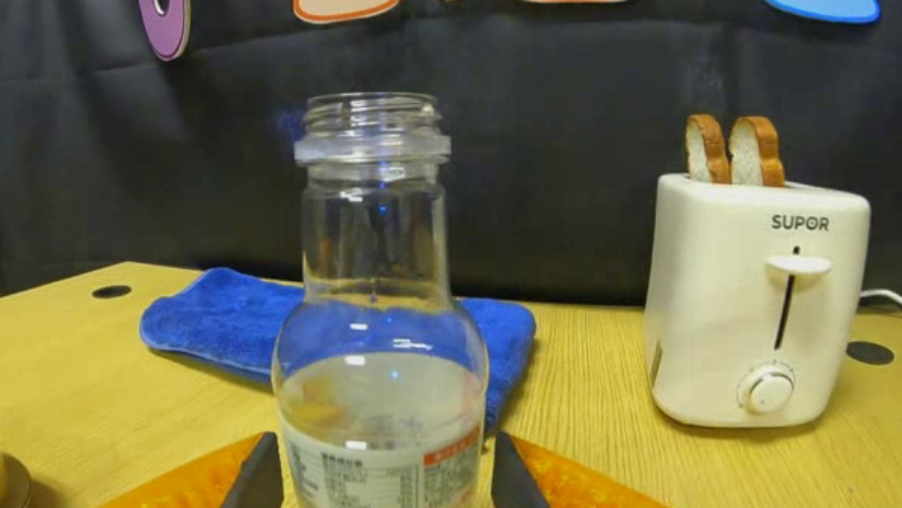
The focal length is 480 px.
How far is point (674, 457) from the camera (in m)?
0.229
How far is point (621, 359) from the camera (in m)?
0.377
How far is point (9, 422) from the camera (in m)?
0.252
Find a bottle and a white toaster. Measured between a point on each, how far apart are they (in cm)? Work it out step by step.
Bottle: pixel (376, 351), depth: about 11.4 cm
White toaster: pixel (759, 245), depth: about 20.7 cm
Gap across the image: about 19.9 cm
Depth gap = 20.7 - 11.4 = 9.3 cm
Straight-line distance = sqrt(gap across the image^2 + depth gap^2) = sqrt(19.9^2 + 9.3^2) = 22.0 cm
